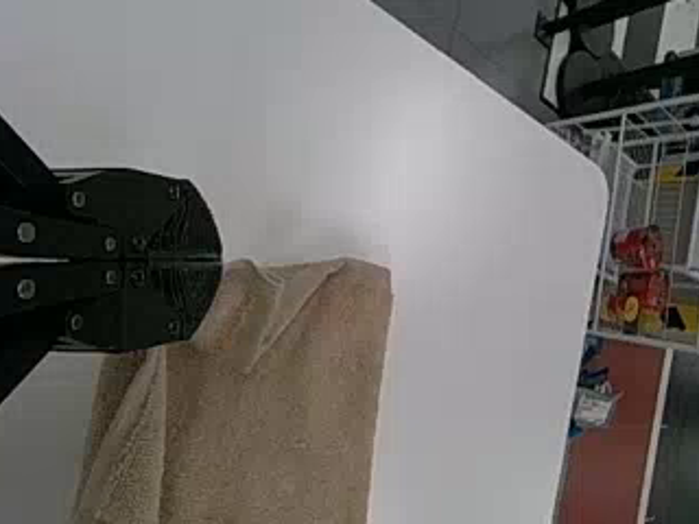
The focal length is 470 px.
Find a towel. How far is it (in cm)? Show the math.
Location: (230, 442)
Edge pixels: (97, 391), (378, 391)
Size in the image = 378 - 97 = 281 px
Actual size ≈ 18.9 cm
Distance from the camera = focal length × actual size / size in the image = 470 × 18.9 / 281 = 31.6 cm
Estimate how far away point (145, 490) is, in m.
0.237
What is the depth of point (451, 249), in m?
0.410
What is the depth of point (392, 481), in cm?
38.3
